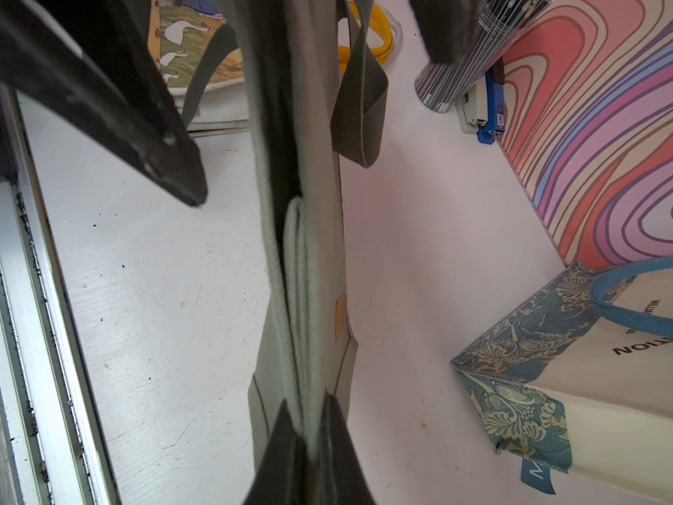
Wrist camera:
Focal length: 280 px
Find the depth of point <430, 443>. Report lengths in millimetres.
371 mm
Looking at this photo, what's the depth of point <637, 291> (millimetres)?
394 mm
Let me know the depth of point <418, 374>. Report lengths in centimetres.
39.0 cm
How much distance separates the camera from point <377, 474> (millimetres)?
338 mm
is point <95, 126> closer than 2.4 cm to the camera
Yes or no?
no
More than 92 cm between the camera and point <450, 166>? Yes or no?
no
